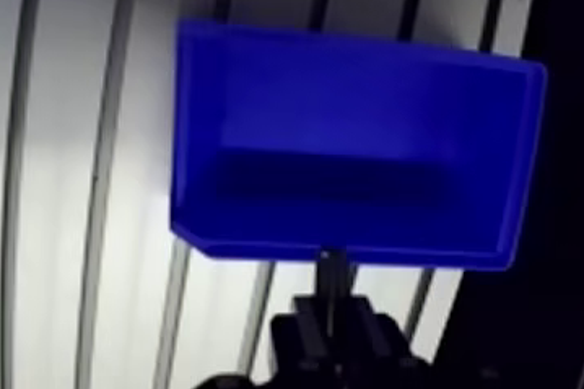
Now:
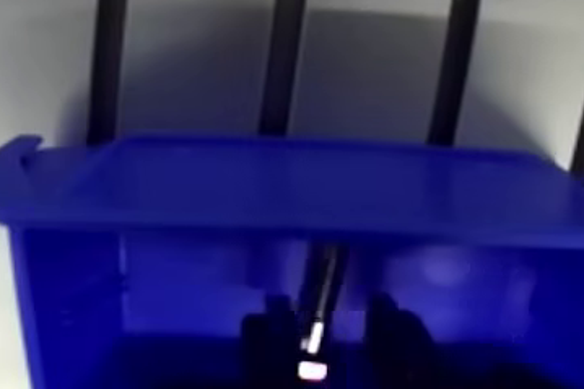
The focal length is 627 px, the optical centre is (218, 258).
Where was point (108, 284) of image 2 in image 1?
[217, 112]
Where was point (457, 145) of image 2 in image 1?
[412, 42]
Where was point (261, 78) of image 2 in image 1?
[309, 1]
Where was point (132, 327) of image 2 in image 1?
[225, 145]
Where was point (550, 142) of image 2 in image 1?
[464, 45]
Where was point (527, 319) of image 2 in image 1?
[457, 147]
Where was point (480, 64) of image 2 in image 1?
[425, 0]
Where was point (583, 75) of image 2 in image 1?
[482, 9]
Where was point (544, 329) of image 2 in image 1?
[467, 147]
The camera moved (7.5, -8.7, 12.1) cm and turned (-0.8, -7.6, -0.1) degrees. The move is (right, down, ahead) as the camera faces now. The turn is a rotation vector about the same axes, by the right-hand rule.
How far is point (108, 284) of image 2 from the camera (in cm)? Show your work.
Same point in image 1: (217, 112)
Lens distortion: small
With the camera's turn undone = (217, 112) rotated by (0.8, 7.6, 0.1) degrees = (301, 101)
Parallax in x = 301 - 108 = 193 px
Pixels from centre = 301 - 218 = 83 px
Depth = (focal length · move right - pixels from centre · move ahead) / parallax = (627 · 7.5 - 83 · 12.1) / 193 = (4702.5 - 1004.3) / 193 = 3698.2 / 193 = 19.2 cm
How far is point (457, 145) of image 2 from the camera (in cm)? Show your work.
Same point in image 1: (412, 42)
Lens distortion: too large to triangulate
Depth by eye ≈ 17.5 cm
